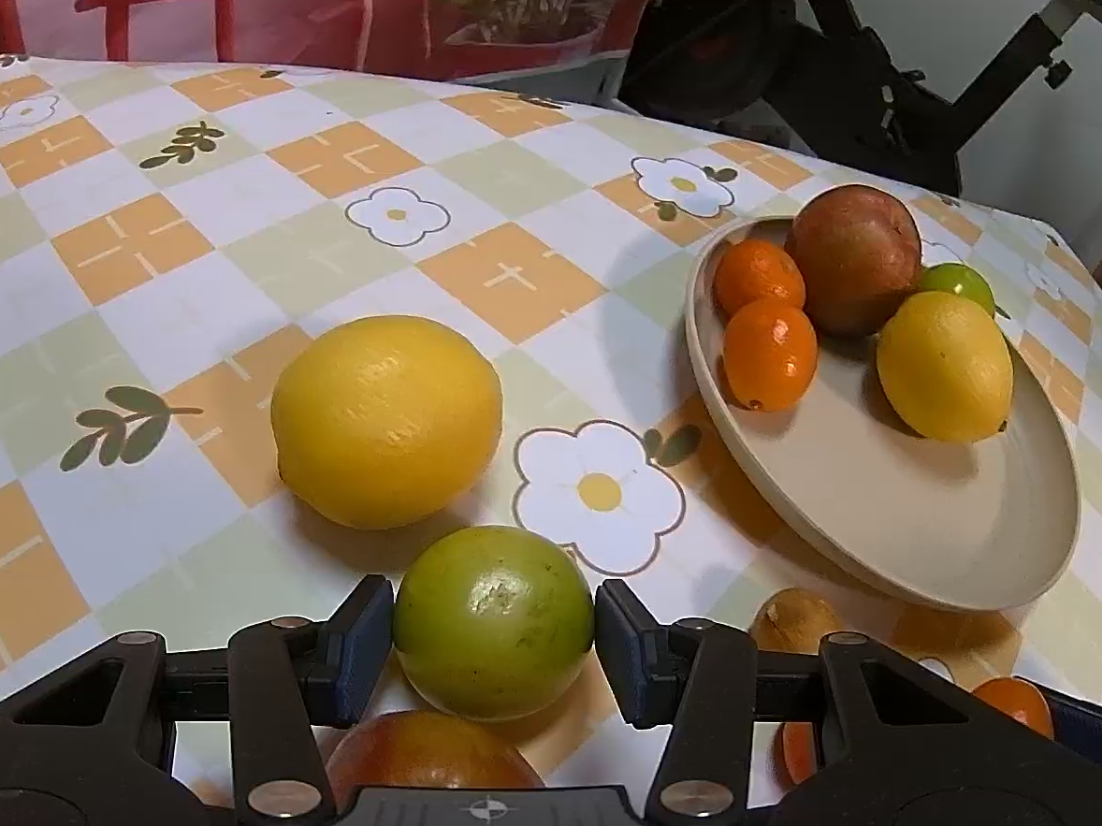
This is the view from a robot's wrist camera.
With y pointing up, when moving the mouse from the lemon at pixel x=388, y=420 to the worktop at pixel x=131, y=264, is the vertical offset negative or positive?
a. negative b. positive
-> b
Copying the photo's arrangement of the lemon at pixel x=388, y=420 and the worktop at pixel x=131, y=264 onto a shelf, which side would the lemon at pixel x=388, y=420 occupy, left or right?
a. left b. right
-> b
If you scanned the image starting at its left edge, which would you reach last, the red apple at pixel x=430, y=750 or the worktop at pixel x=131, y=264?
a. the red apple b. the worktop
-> a
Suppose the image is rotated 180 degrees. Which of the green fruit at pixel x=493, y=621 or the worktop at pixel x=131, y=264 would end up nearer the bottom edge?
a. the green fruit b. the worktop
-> b
